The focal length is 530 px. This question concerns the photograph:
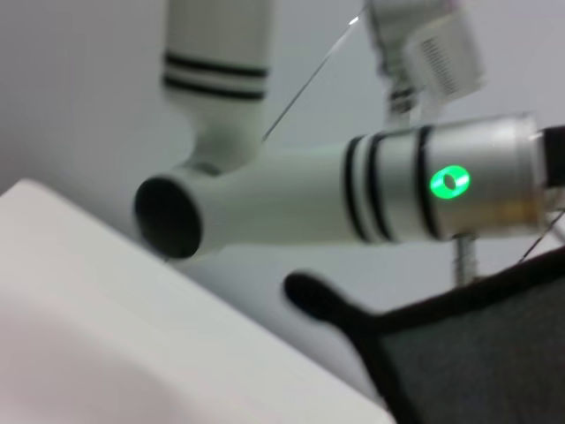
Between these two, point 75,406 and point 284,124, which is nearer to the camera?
point 75,406

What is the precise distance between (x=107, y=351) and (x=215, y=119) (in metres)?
0.262

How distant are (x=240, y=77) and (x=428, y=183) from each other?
111 mm

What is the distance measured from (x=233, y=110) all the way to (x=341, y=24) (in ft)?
1.367

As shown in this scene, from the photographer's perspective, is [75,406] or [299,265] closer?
[75,406]

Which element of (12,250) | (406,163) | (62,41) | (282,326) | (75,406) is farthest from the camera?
(282,326)

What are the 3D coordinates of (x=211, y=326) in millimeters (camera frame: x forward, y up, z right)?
(609, -128, -87)

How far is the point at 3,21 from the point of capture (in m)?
0.592

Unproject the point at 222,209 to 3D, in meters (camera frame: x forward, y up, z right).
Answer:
(0.291, 0.002, -0.036)

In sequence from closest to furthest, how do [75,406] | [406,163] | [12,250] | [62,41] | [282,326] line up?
[406,163], [75,406], [12,250], [62,41], [282,326]

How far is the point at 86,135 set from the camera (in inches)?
24.96

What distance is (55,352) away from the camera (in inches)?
16.34

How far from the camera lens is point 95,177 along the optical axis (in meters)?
0.647

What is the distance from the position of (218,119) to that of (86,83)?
0.397 meters

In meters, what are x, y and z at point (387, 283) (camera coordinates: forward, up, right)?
(0.747, -0.097, 0.139)

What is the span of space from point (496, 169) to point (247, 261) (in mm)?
482

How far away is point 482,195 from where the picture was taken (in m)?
0.258

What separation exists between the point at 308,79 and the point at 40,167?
1.105 ft

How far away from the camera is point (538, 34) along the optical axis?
2.302 feet

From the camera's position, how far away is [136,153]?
2.127 feet

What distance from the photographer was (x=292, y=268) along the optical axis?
2.349 feet

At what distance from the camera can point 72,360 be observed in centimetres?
42.1

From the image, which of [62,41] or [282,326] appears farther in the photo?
[282,326]
